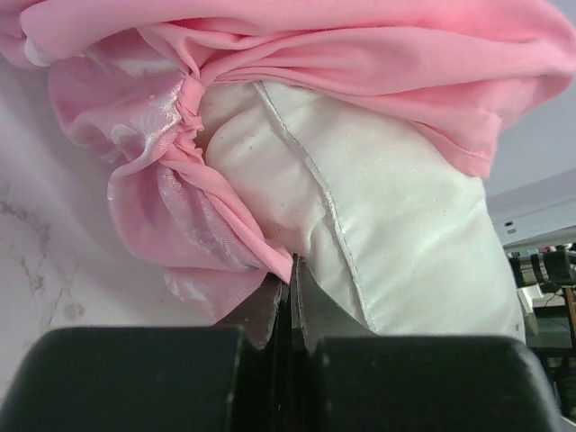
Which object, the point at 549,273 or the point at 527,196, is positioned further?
the point at 549,273

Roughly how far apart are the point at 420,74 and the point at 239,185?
83 millimetres

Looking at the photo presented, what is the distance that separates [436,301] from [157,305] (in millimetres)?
235

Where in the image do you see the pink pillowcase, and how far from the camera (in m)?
(180, 208), 0.145 m

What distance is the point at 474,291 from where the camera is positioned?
0.151 m

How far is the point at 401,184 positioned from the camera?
14.7 centimetres

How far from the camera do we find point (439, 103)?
14.4 centimetres

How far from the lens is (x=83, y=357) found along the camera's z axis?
0.032 m

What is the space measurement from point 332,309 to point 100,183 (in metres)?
0.263

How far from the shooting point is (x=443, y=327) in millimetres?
145

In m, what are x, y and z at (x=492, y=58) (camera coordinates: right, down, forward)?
(0.075, -0.060, 0.130)

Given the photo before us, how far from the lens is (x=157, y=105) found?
0.447 feet

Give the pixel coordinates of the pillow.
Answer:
(405, 243)

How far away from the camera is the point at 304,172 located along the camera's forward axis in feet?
0.464

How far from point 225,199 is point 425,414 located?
0.392 feet

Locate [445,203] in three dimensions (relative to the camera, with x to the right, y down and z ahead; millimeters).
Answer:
(66, -6, 151)

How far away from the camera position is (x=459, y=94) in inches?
5.60

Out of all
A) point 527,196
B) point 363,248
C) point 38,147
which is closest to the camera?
point 363,248

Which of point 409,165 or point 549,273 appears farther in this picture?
point 549,273
